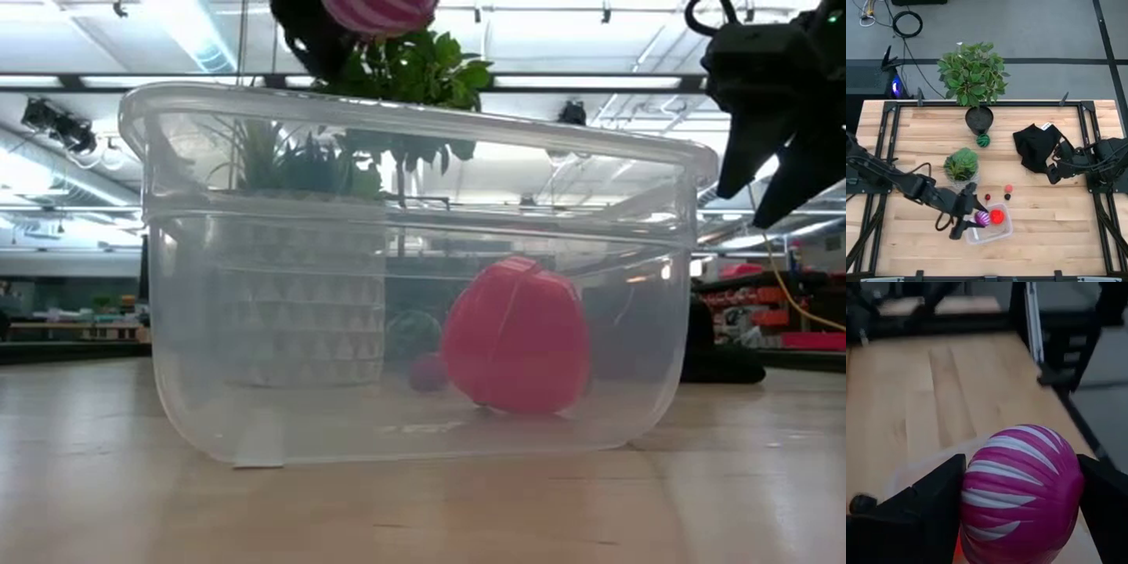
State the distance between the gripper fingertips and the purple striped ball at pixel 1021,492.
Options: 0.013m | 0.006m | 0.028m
0.028m
